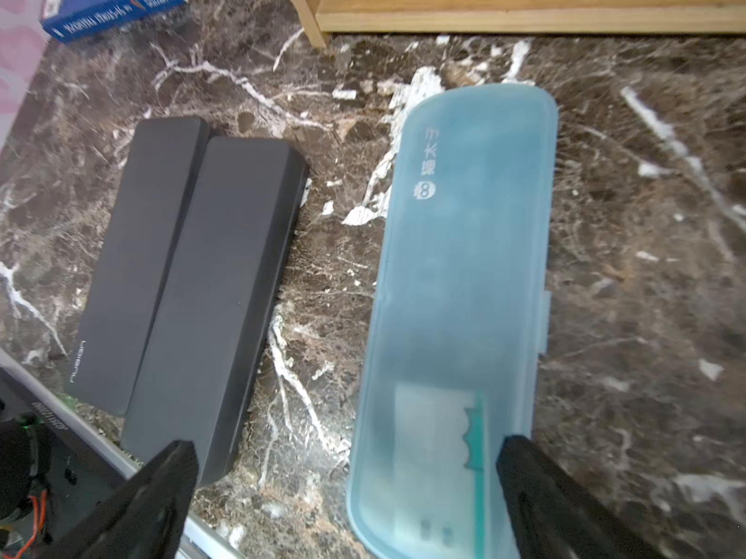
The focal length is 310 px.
the blue lid near (x=459, y=321) offset left or right of the gripper:
right: 2.1 inches
jaw tips to the blue lid near (x=459, y=321) forward along the tool axis:
2.4 inches
gripper-frame vertical shift to the blue lid near (x=459, y=321):
up: 0.3 inches
